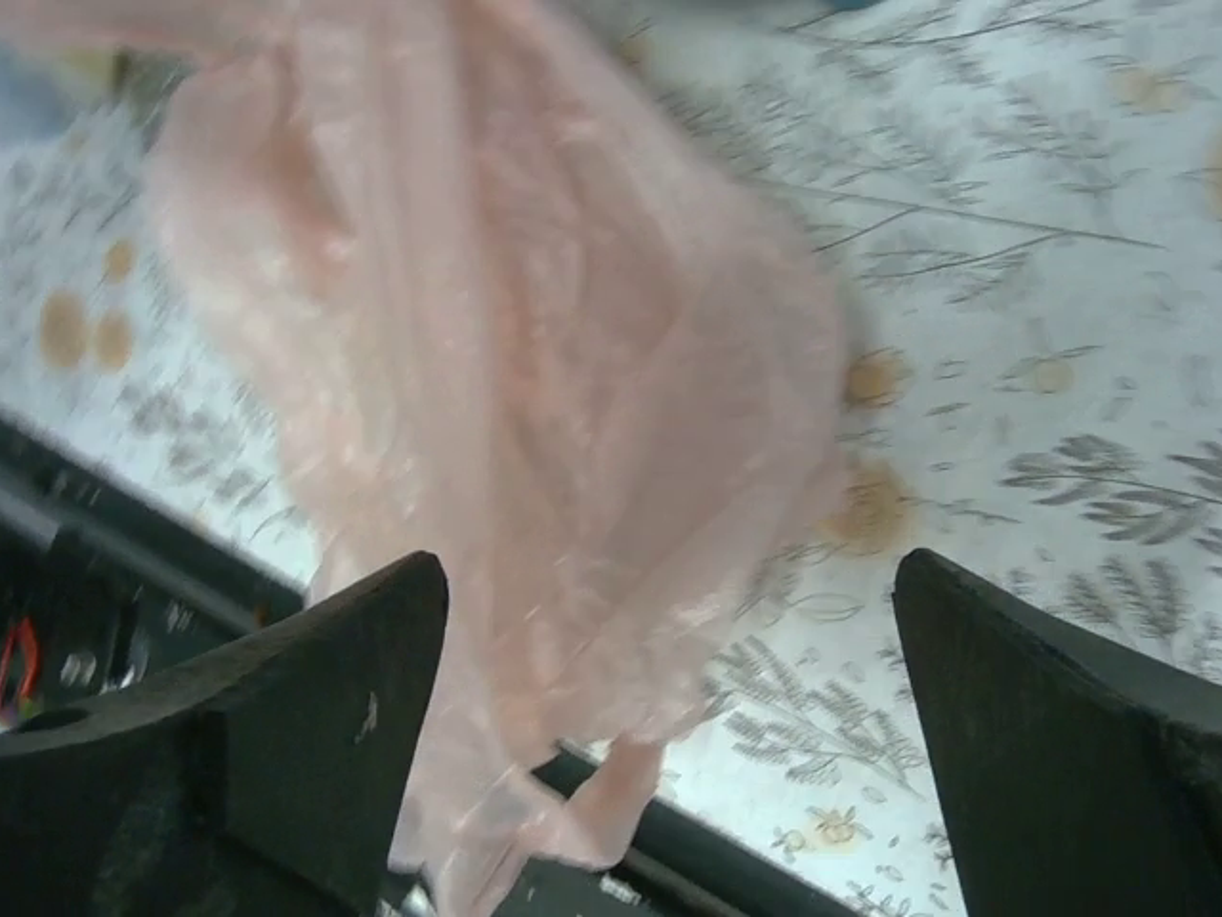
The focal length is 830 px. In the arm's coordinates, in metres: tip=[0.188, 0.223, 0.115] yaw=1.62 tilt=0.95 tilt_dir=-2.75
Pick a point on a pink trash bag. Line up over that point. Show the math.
Pink trash bag: at (522, 316)
Going straight down, the gripper lands at: (832, 524)
Error right in the image ≈ -0.083 m
Error up in the image ≈ 0.064 m
Image right, in the arm's axes = (cos(yaw), sin(yaw)) = (cos(1.62), sin(1.62)) = (-0.049, 0.999)
Image up, in the arm's axes = (-sin(yaw), cos(yaw)) = (-0.999, -0.049)
Move = error right × image right + error up × image up = -0.083 × (-0.049, 0.999) + 0.064 × (-0.999, -0.049) = (-0.060, -0.086) m
Target = tip + move = (0.188, 0.223) + (-0.060, -0.086) = (0.128, 0.137) m
Distance to move = √((-0.060)² + (-0.086)²) = 0.105 m
Lined up before moving (within 0.02 m)? 0.105 ≥ 0.02, so no
